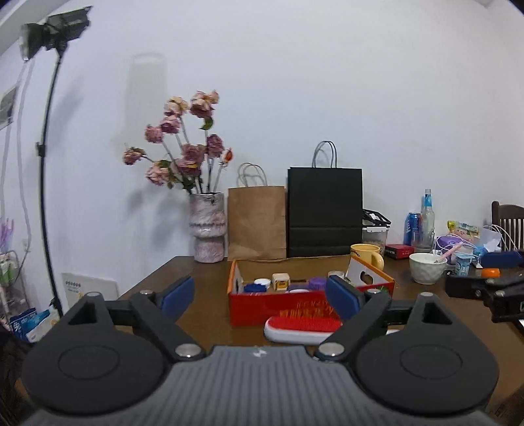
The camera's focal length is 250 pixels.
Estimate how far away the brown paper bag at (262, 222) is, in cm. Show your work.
Real span ≈ 20.6 cm
Edge pixels: (228, 223), (284, 222)
Apparent span = √((284 − 228)² + (223 − 222)²) = 56 px
Depth = focal length × real span / apparent span = 250 × 20.6 / 56 = 92.0 cm
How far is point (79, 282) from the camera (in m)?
0.990
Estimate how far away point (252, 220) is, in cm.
85.7
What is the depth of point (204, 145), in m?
0.718
